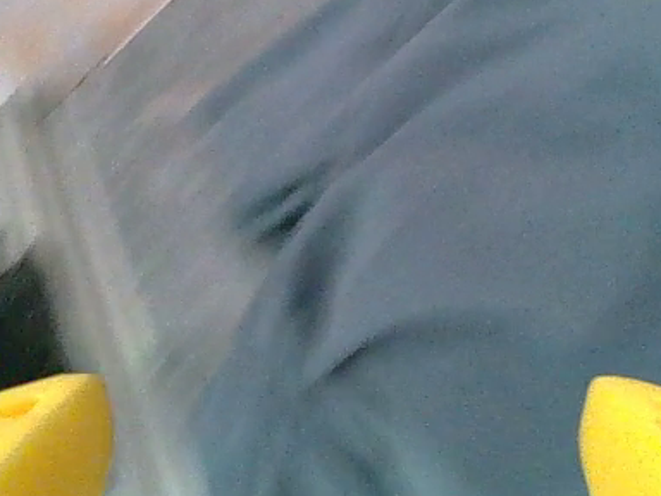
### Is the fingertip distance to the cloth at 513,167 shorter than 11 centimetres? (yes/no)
no

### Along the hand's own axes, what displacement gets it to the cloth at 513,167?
right 8.0 centimetres; down 7.4 centimetres; forward 21.8 centimetres

